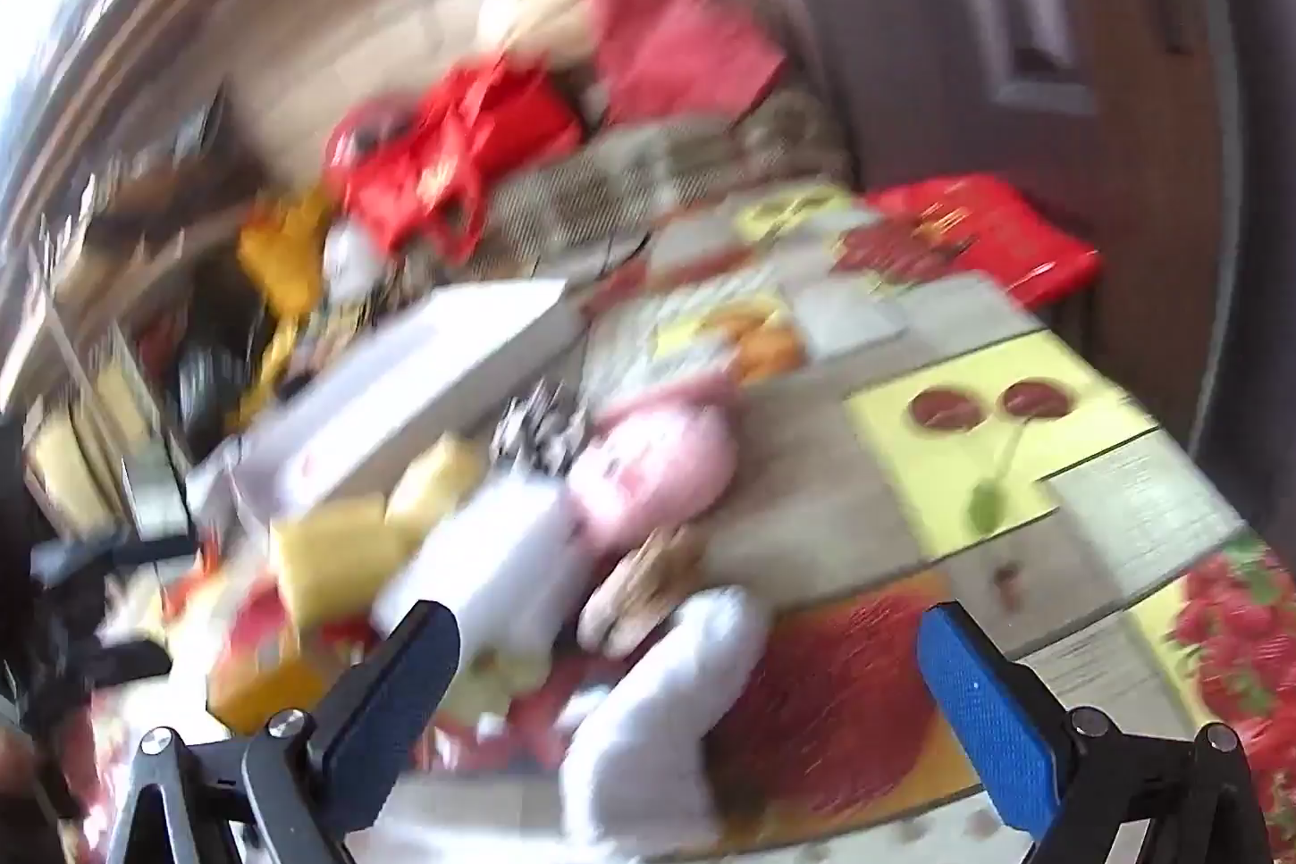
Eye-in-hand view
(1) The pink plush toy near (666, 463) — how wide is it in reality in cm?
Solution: Around 7cm
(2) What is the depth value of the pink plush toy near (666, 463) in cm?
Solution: Around 22cm
